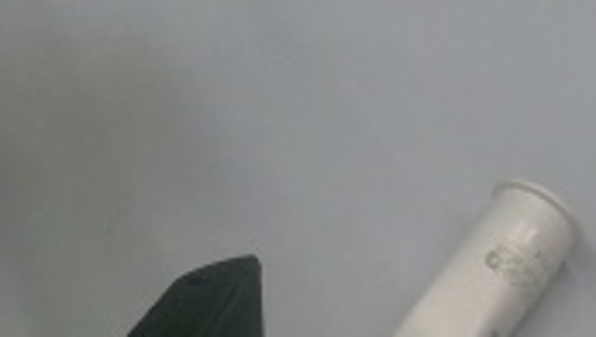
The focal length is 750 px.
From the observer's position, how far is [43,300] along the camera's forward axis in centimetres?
22.6

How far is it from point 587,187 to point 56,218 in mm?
162

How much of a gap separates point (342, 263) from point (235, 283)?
0.121 meters

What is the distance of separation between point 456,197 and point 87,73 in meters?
0.146

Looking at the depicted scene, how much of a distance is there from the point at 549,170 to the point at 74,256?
0.473 ft

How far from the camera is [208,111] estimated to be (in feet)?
0.853

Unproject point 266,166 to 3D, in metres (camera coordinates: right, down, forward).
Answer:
(-0.009, 0.000, 0.239)

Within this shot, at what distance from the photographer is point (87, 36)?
30.0 centimetres

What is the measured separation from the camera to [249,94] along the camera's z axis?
26.1 centimetres

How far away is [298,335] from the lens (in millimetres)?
199

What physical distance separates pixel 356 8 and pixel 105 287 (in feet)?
0.431

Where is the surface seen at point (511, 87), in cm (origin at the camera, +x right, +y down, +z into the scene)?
(6.8, -2.6, 23.7)

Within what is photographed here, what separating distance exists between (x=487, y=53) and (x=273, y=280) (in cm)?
10.5

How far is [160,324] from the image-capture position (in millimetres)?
83

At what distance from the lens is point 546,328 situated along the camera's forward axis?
0.183 meters

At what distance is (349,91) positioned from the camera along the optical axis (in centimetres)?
25.2

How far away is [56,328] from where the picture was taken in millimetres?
219

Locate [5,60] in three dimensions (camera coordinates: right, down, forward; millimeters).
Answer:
(-108, -39, 302)
